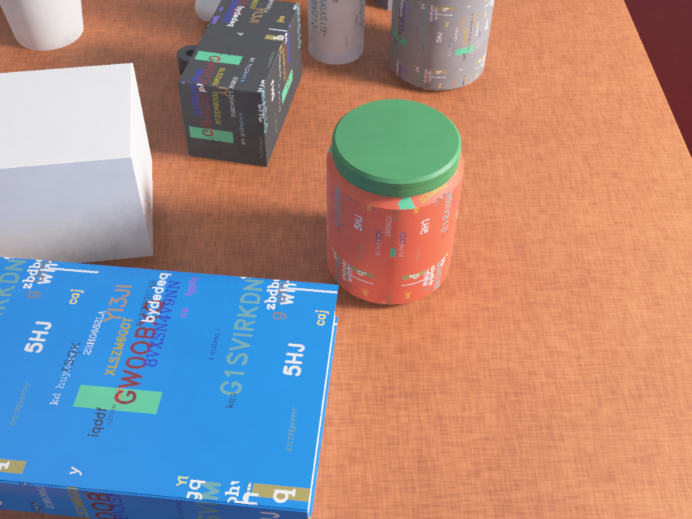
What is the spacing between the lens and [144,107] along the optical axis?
2.517 ft

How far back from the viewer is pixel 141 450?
50.5cm

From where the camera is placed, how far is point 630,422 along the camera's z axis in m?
0.562

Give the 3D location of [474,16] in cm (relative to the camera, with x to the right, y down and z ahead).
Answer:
(10.5, -19.9, 73.1)

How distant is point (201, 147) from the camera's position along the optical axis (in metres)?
0.715

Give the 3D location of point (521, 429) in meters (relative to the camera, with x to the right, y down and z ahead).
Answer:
(0.109, 0.106, 0.558)

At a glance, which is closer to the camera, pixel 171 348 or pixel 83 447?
pixel 83 447

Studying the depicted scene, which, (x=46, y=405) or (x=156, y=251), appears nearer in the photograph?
(x=46, y=405)

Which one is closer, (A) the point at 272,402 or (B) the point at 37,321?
(A) the point at 272,402

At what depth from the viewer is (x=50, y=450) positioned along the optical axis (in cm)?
50.5

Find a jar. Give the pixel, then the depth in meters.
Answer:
(392, 200), 0.548 meters

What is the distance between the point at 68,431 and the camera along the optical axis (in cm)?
51.3

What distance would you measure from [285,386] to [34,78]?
0.957 ft

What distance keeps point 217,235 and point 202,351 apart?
0.137 meters

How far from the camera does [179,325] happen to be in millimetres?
565

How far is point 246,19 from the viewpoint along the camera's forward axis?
726mm

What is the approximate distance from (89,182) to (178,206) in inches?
4.13

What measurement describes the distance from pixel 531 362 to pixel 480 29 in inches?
11.94
